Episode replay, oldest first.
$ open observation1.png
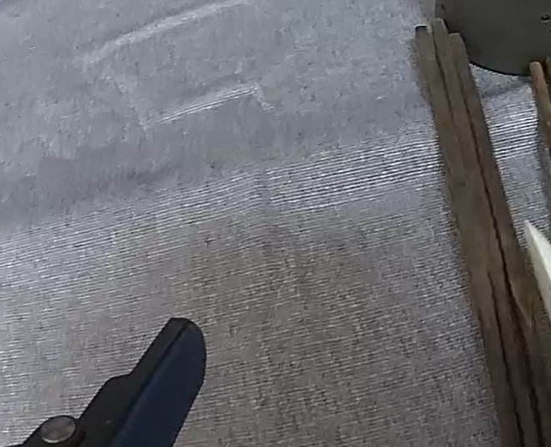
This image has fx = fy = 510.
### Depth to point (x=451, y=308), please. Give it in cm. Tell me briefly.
15.9 centimetres or so.

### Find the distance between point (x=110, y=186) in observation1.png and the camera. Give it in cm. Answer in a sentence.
It's roughly 21.1 centimetres from the lens.

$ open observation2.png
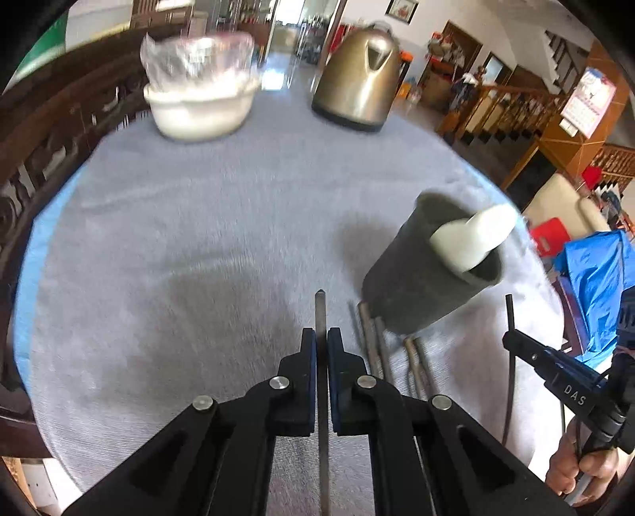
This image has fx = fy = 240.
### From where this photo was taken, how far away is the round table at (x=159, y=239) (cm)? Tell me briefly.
Somewhere near 19.3 centimetres.

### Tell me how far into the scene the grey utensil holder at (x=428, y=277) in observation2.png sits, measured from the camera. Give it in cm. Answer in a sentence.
I'd say 14.2 centimetres.

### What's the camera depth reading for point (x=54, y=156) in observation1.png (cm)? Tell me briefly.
Maybe 22.7 centimetres.

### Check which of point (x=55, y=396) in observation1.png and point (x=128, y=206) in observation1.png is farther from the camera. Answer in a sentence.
Point (x=128, y=206) in observation1.png is farther.

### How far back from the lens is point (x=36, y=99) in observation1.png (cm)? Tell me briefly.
25.1 centimetres.

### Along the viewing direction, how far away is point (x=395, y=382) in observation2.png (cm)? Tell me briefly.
About 17.6 centimetres from the camera.

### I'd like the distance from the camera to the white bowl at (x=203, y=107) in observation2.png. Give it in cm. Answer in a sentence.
I'd say 23.8 centimetres.

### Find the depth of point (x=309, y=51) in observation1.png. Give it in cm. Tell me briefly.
Maybe 22.6 centimetres.

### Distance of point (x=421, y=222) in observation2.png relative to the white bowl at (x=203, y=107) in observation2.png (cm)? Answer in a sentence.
It comes to 29.9 centimetres.

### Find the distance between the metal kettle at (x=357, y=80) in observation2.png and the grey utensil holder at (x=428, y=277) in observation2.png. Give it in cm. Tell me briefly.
About 39.0 centimetres apart.

